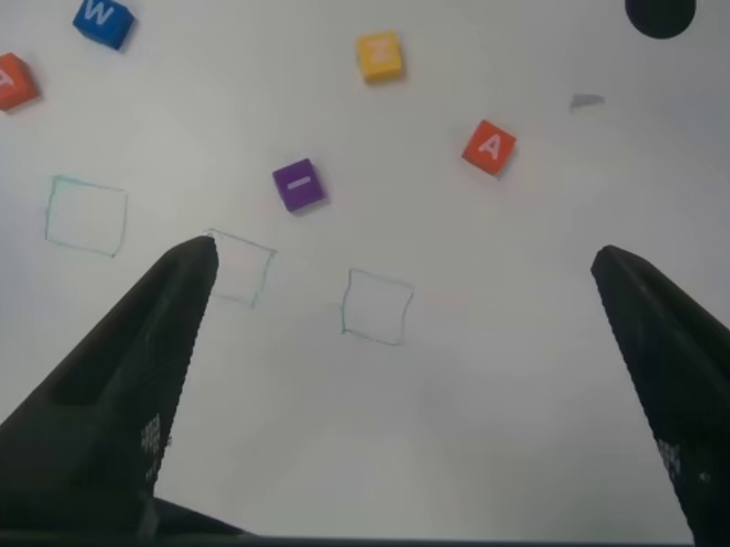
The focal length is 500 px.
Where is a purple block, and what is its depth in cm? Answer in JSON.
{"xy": [297, 181], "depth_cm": 36.3}
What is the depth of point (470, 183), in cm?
38.6
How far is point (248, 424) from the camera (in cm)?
37.2
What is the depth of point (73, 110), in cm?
37.1
